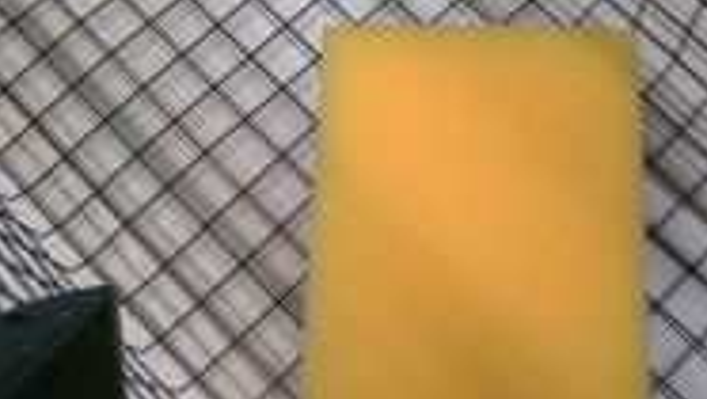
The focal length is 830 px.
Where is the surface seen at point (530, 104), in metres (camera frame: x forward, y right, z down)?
(0.164, 0.036, -0.019)

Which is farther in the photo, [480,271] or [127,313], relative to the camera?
[127,313]

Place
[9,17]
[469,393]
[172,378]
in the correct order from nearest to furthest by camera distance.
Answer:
[469,393], [172,378], [9,17]

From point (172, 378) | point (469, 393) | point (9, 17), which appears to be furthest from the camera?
point (9, 17)

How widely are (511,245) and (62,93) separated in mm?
131

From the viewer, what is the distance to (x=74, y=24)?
0.231 metres

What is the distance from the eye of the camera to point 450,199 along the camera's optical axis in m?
0.160

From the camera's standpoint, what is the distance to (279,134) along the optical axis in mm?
216

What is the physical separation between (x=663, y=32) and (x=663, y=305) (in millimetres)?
74

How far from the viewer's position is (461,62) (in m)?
0.168

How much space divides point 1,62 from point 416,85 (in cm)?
12.4

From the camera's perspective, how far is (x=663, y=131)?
20.8 centimetres

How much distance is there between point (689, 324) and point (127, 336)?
136 mm

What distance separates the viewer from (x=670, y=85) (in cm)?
21.1

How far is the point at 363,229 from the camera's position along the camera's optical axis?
6.29 inches

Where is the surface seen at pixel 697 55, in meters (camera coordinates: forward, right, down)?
(0.212, 0.091, -0.038)

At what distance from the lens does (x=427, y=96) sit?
0.167m

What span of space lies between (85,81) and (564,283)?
14.0cm

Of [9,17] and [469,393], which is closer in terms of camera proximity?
[469,393]

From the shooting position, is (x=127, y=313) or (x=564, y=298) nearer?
(x=564, y=298)

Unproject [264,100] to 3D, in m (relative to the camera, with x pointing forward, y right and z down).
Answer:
(0.218, -0.022, -0.025)

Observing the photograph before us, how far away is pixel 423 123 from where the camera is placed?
6.50 inches
